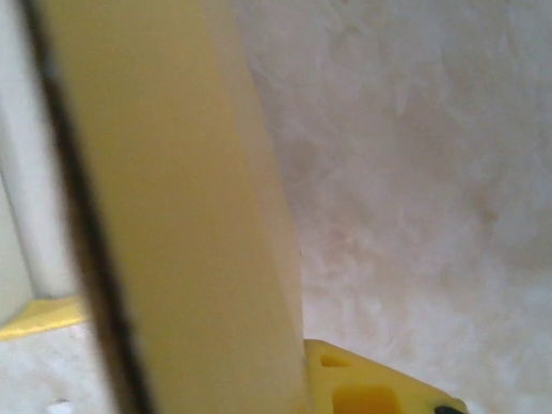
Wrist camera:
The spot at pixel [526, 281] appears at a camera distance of 9.7 inches.
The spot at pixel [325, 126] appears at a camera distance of 9.4 inches.
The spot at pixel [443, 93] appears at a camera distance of 9.5 inches.
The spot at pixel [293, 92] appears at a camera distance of 9.3 inches.
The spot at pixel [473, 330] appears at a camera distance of 9.7 inches.
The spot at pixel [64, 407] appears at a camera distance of 9.3 inches.
